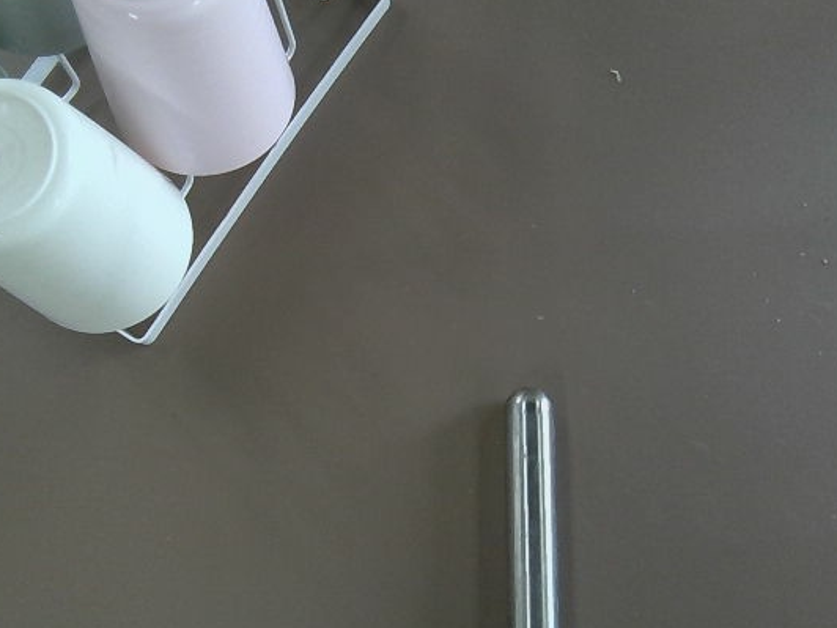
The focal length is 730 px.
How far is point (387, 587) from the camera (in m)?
0.381
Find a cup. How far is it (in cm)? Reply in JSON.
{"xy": [180, 29], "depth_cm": 25.4}
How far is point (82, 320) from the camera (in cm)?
29.1
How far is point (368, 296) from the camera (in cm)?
40.0
